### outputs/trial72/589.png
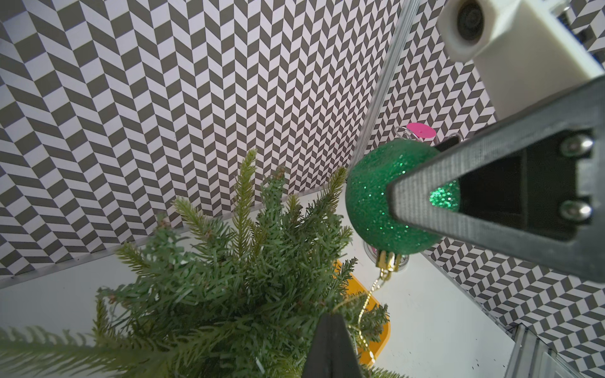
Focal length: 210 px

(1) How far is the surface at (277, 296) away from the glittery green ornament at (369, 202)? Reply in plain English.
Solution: Around 88 mm.
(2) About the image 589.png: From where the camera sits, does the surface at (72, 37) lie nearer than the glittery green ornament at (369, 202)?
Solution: Nope
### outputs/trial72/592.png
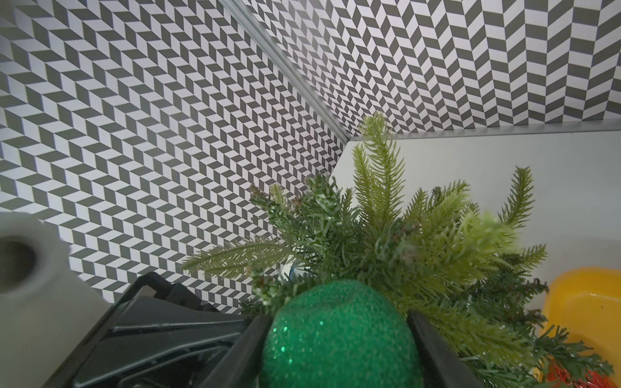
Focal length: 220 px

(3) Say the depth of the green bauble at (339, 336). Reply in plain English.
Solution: Maybe 67 mm.
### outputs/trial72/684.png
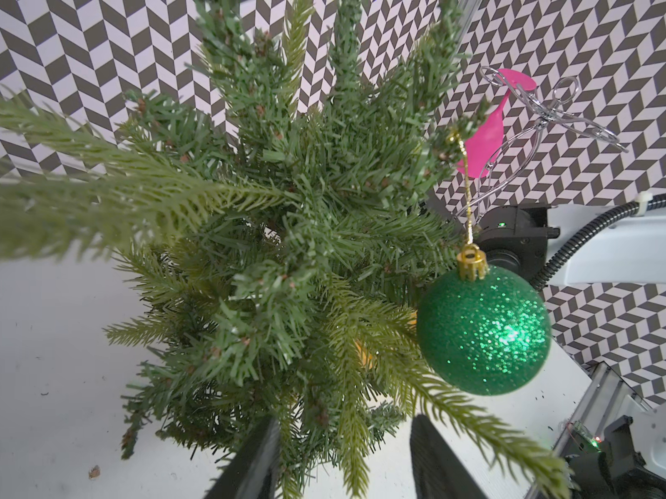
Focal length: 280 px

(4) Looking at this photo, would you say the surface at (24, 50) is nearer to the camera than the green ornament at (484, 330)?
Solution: Nope
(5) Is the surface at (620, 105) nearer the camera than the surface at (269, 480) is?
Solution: Nope
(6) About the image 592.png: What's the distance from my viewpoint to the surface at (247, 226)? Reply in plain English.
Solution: Roughly 710 mm from the viewpoint.
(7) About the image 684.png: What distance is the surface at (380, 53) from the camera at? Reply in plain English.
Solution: It's 603 mm away.
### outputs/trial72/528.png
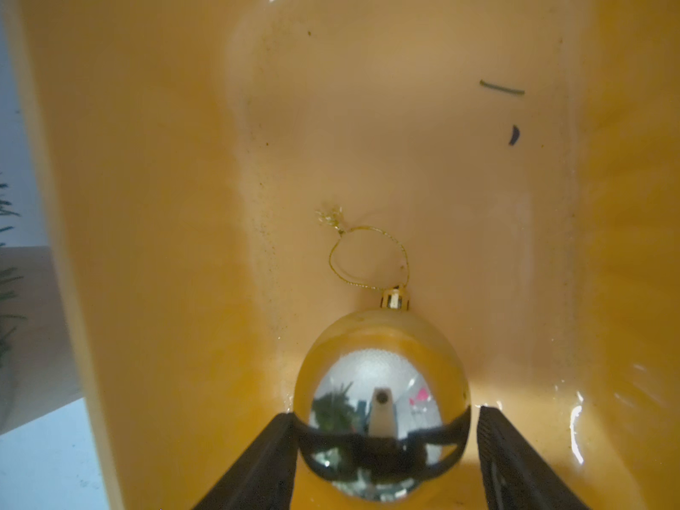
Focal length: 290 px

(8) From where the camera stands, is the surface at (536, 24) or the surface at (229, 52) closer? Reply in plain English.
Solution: That would be the surface at (536, 24).
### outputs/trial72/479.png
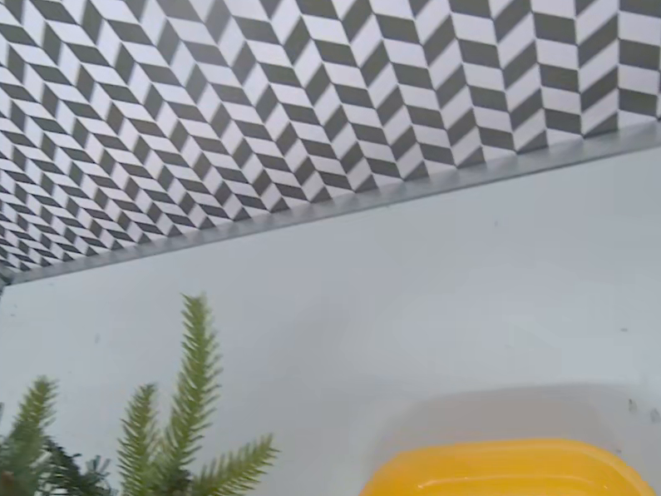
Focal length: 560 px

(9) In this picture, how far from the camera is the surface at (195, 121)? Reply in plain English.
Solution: About 514 mm from the camera.
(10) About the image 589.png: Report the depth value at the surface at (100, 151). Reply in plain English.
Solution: Around 370 mm.
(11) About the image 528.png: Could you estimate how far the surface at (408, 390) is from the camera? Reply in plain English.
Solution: 70 mm from the camera.
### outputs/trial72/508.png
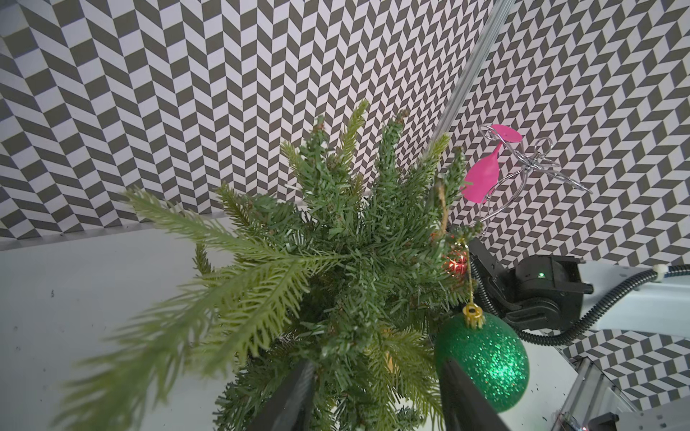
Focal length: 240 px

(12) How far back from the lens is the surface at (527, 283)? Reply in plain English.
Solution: 269 mm, roughly.
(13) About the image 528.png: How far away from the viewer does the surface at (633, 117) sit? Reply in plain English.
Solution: The camera is 86 mm from the surface at (633, 117).
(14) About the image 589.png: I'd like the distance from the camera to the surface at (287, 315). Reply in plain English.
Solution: About 133 mm from the camera.
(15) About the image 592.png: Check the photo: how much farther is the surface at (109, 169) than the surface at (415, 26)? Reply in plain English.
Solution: Close to 98 mm.
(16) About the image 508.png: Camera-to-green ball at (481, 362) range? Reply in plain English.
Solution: Close to 145 mm.
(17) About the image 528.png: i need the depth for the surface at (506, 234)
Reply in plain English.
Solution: Its depth is about 109 mm.
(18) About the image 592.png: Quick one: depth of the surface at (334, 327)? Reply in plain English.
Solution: It's roughly 68 mm from the lens.
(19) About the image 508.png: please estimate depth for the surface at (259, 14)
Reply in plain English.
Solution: 374 mm or so.
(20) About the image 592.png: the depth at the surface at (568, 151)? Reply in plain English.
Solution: I'd estimate 372 mm.
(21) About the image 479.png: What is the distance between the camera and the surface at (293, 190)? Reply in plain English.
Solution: 569 mm or so.
